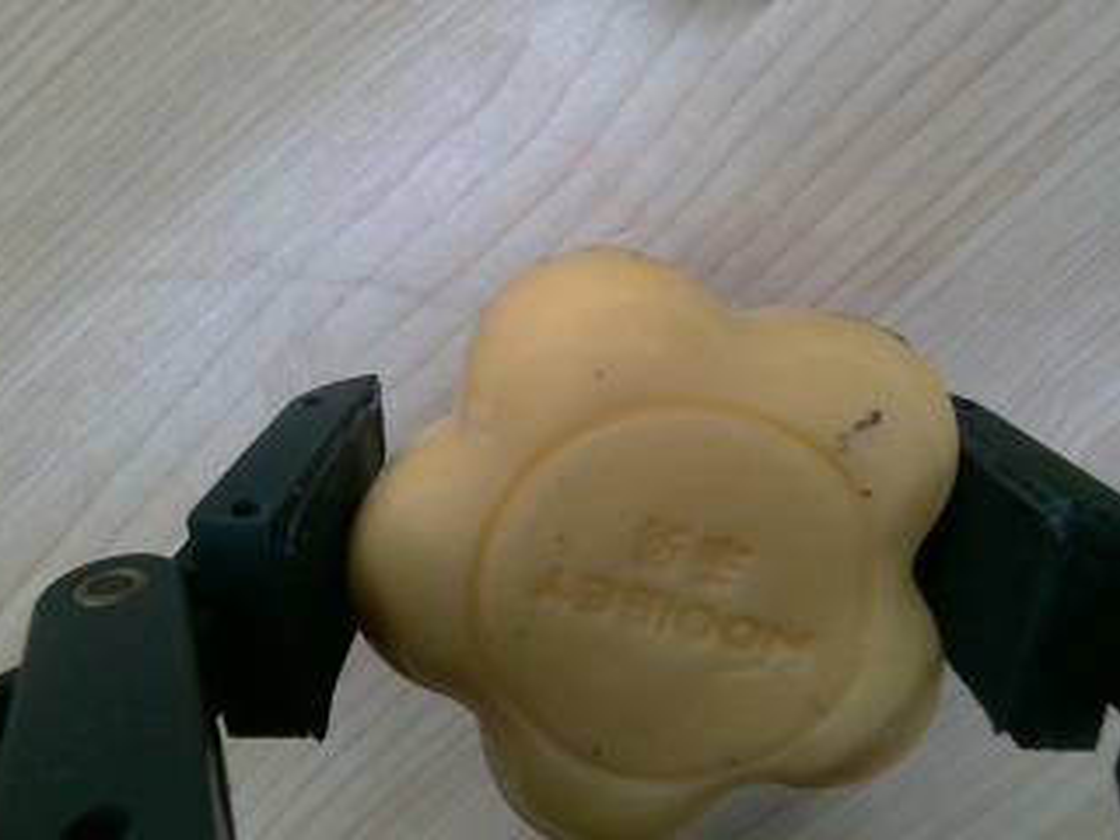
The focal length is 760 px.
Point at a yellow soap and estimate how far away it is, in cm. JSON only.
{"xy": [645, 526], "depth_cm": 6.1}
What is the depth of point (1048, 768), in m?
0.146
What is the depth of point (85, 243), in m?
0.132
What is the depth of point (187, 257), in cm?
13.2
